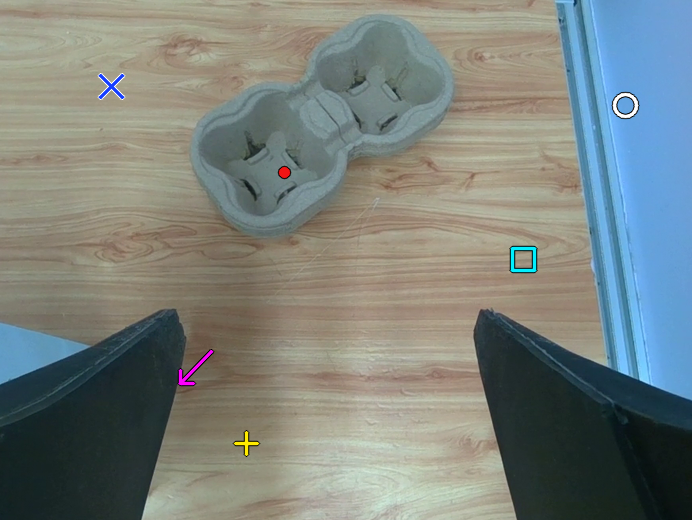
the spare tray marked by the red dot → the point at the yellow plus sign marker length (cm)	22
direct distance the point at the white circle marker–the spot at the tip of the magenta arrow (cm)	50
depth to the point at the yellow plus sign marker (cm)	39
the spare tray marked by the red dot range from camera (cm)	42
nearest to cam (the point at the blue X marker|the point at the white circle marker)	point at the blue X marker
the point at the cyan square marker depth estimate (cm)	45
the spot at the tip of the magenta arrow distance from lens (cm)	39
